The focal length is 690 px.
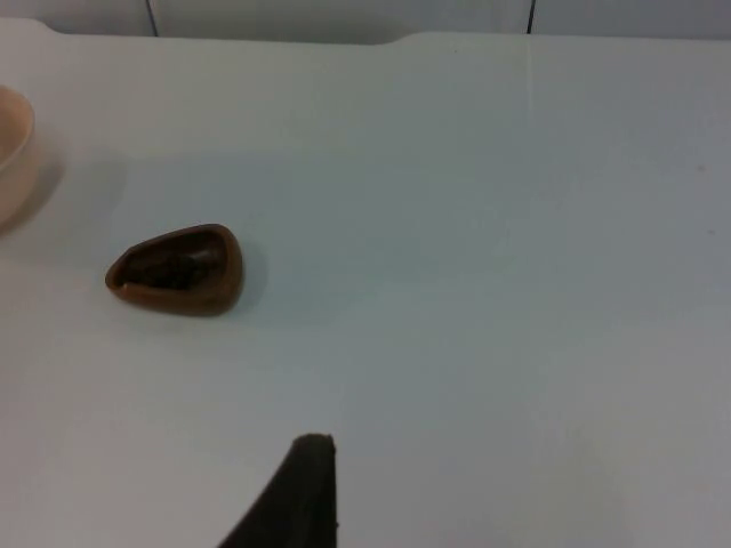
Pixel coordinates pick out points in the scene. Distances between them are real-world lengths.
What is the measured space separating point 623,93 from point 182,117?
0.41m

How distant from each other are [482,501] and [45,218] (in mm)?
400

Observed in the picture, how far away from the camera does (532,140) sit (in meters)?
0.61

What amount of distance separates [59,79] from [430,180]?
383 millimetres

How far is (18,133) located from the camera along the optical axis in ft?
1.83

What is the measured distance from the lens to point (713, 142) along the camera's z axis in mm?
601

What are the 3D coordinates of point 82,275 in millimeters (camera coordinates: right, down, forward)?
(-207, -13, 517)

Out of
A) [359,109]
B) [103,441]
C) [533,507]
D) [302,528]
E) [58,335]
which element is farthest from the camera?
[359,109]

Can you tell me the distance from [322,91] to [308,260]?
218 millimetres

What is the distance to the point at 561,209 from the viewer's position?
0.55 metres

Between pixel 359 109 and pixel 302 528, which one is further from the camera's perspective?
pixel 359 109

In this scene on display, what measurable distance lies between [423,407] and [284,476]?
344 millimetres

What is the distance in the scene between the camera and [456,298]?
495mm

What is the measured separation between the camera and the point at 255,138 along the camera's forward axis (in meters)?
0.62

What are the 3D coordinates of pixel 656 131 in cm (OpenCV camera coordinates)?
(25.4, -14.1, 61.2)

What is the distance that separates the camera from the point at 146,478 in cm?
41.3

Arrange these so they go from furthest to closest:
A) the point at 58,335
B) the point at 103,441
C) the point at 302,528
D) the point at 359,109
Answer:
the point at 359,109
the point at 58,335
the point at 103,441
the point at 302,528

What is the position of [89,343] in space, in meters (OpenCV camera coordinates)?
(-0.187, 0.034, 0.478)

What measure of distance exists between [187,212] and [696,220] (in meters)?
0.40

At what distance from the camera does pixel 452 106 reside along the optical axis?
0.64 meters

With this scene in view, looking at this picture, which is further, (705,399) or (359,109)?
(359,109)

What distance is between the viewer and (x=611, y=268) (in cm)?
51.0

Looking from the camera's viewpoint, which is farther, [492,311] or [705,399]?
[492,311]
